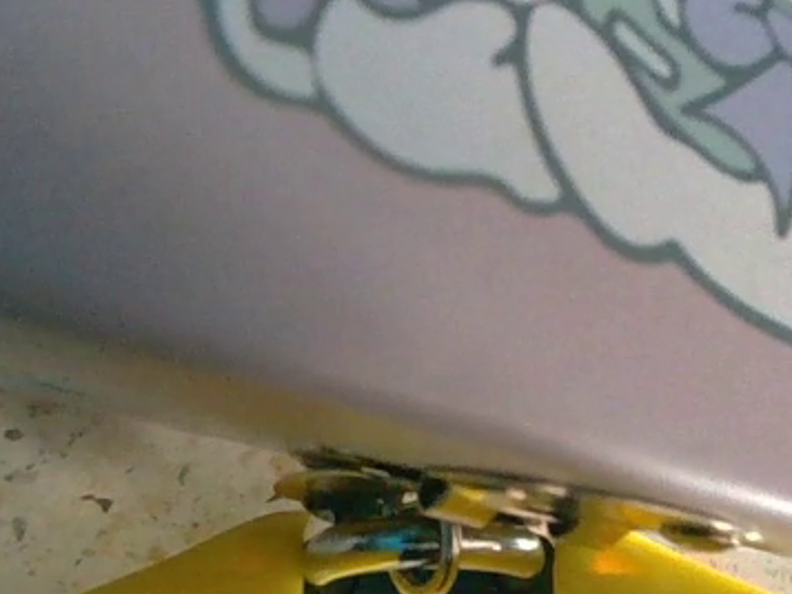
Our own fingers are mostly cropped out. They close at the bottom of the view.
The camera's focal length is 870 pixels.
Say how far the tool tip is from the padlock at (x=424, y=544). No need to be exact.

0.02 metres

